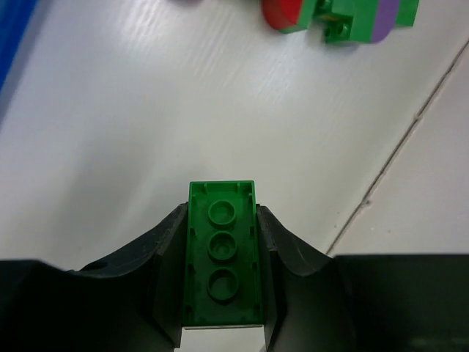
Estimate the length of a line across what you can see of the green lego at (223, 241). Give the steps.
Actual size: about 6.1 cm
Edges: (223, 182), (223, 325)
Apparent size = 325 - 182 = 143 px
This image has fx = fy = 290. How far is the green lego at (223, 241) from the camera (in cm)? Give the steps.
Depth = focal length * actual size / apparent size = 290 * 6.1 / 143 = 12.4 cm
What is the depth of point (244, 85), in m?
0.23
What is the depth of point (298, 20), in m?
0.20
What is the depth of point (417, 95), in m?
0.29
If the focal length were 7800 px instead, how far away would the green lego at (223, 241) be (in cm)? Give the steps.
Depth = focal length * actual size / apparent size = 7800 * 6.1 / 143 = 332.7 cm
